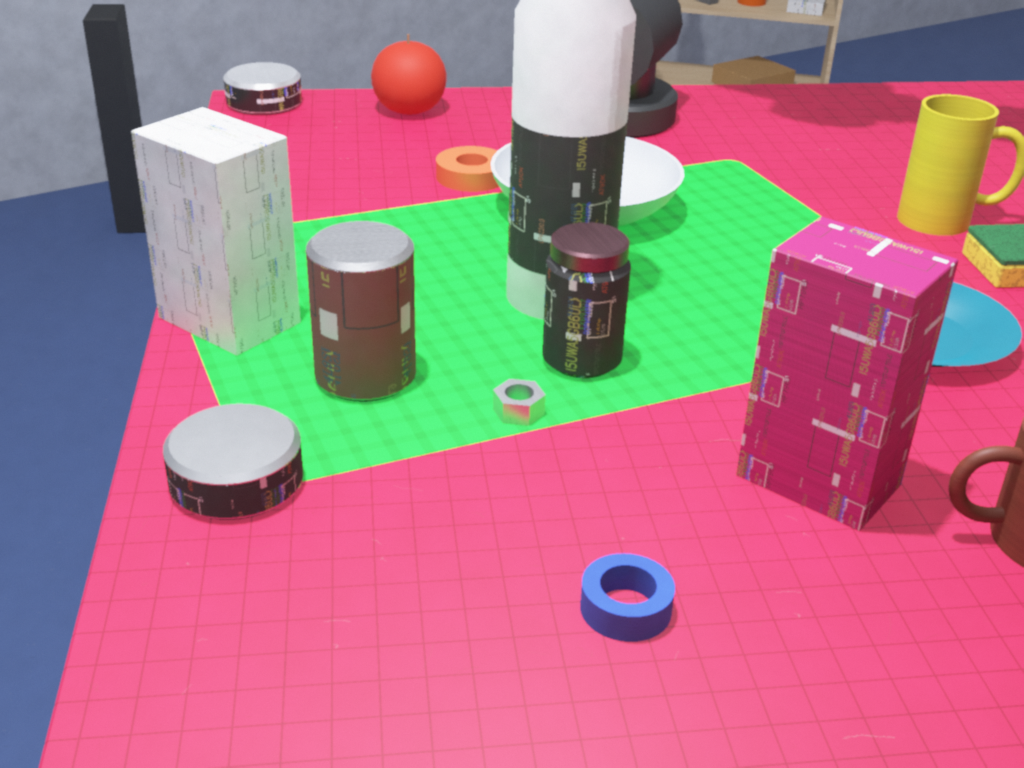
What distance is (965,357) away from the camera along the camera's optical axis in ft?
3.01

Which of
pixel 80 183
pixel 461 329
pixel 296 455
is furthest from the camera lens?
pixel 80 183

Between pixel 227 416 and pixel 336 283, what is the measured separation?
0.372 ft

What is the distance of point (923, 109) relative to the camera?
1085 millimetres

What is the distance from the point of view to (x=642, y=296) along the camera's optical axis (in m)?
1.00

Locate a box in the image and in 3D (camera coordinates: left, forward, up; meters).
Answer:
(842, 367), at (-0.195, 0.707, 0.010)

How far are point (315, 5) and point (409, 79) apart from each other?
232.7cm

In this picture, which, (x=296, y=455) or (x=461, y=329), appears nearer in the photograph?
(x=296, y=455)

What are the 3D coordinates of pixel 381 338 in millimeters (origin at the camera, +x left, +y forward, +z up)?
(90, 825, 31)

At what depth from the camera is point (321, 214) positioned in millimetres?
1116

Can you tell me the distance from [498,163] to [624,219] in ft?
0.48

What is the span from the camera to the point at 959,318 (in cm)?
97.1

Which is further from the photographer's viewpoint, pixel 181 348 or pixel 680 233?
pixel 680 233

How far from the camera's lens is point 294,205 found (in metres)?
1.13

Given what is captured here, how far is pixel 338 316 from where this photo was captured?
32.04 inches

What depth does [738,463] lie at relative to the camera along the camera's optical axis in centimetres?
78.8

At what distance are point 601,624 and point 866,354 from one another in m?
0.22

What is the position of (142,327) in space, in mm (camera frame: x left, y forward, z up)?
(827, 2686, 126)
